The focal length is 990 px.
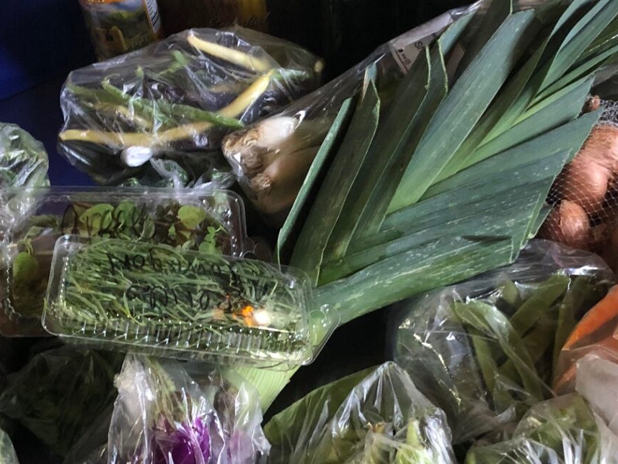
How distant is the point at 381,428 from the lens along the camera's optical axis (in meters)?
0.73

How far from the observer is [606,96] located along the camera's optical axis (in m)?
1.01

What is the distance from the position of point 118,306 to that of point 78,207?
15cm

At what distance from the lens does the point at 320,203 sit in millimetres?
827

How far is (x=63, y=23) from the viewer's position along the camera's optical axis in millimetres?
1105

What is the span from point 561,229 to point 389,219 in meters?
0.19

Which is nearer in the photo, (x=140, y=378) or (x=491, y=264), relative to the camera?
(x=140, y=378)

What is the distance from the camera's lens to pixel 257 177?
0.88 meters

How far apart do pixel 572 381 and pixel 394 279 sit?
0.17 metres

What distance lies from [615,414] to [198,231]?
1.18 feet

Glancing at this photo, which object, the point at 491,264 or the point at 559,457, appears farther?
the point at 491,264

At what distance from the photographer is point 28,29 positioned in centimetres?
108

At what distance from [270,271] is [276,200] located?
4.7 inches

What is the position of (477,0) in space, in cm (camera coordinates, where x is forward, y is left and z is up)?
(101, -17, 24)

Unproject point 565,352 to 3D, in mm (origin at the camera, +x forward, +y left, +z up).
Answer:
(793, -208, -98)

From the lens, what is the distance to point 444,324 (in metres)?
0.84

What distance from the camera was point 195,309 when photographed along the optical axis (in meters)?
0.73

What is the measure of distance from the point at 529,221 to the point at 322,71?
10.5 inches

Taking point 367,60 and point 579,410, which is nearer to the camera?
point 579,410

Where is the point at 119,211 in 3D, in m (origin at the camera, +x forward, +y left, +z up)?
(0.82, 0.15, 0.02)

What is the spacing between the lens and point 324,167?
850mm
